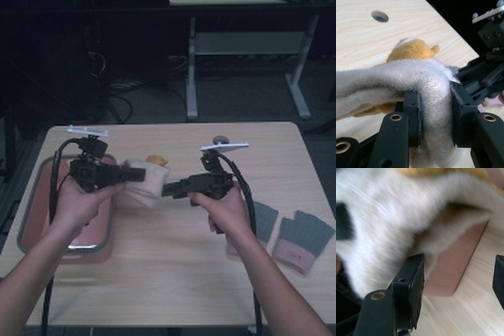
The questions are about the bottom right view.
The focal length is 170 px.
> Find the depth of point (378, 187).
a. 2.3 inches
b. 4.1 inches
b
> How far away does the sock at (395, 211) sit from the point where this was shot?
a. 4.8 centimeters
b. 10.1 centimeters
b
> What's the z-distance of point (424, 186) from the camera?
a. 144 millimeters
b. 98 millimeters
b
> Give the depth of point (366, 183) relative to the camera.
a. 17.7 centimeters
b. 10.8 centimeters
b
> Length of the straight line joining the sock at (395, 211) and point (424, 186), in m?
0.022 meters
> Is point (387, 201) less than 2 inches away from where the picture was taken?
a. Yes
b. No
b
